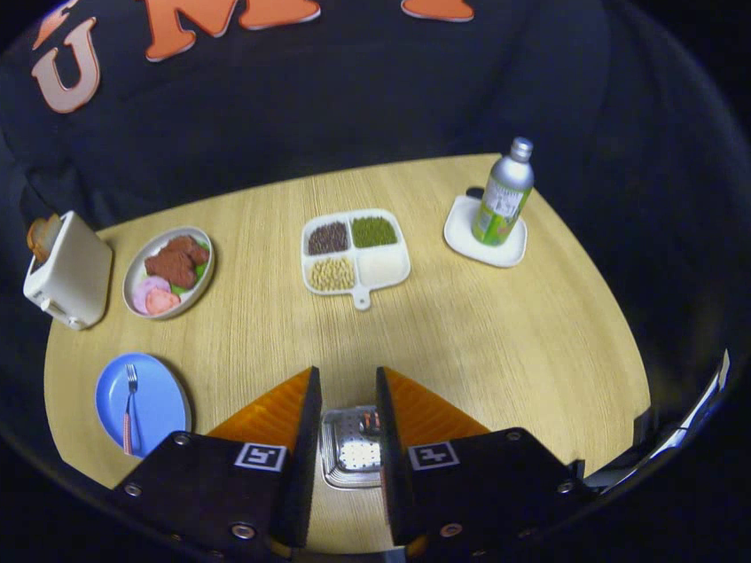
Sorting detections by x descending, would the bottle at (512,175) come before or after an object sitting exactly at the image centre? before
Cutting the print down the middle and keeping only the left piece, would you still have most of the bottle at (512,175)? no
